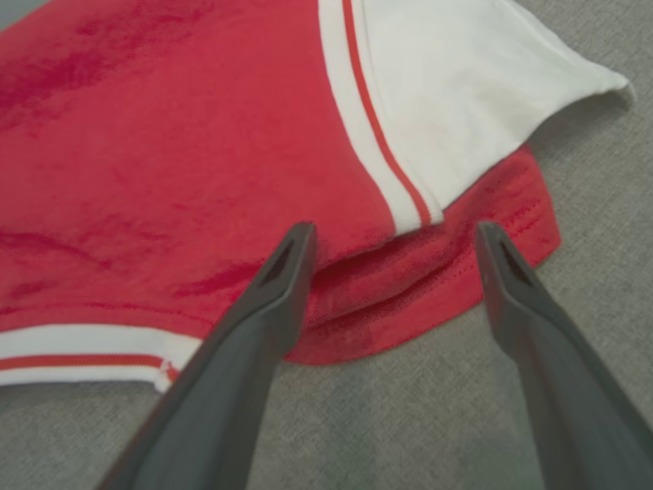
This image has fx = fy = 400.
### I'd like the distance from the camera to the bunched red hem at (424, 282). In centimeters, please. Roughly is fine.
The depth is 14 centimeters.

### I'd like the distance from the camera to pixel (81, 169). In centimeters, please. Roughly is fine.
The depth is 15 centimeters.

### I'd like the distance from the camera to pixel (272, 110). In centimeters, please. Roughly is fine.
The depth is 14 centimeters.

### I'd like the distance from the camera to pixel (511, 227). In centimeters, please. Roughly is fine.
The depth is 14 centimeters.

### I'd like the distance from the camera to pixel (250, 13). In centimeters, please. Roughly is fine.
The depth is 16 centimeters.

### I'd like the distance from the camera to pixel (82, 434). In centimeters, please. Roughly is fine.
The depth is 15 centimeters.

